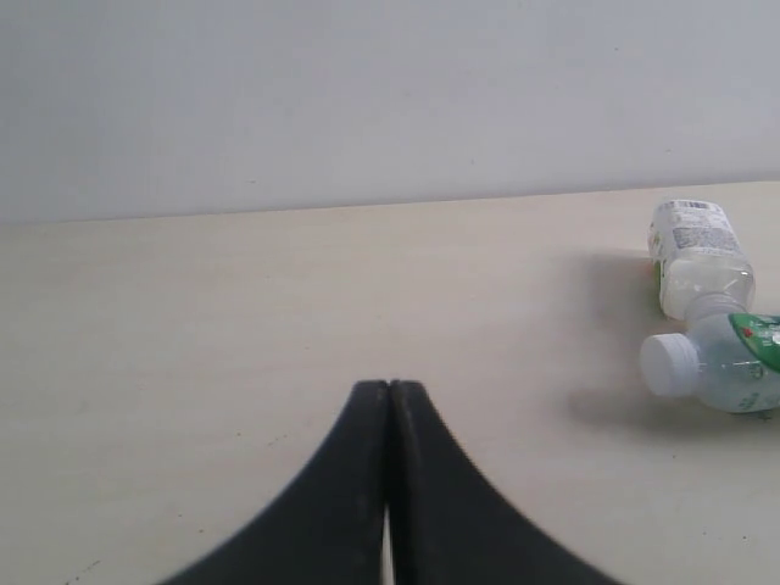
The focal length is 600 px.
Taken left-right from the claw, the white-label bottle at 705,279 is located 24 cm to the right.
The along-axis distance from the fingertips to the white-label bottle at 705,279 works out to 33 cm.
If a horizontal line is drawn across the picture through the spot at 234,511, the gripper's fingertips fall above it.
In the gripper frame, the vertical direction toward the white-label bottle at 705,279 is down.
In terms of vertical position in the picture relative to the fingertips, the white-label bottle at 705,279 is further up.
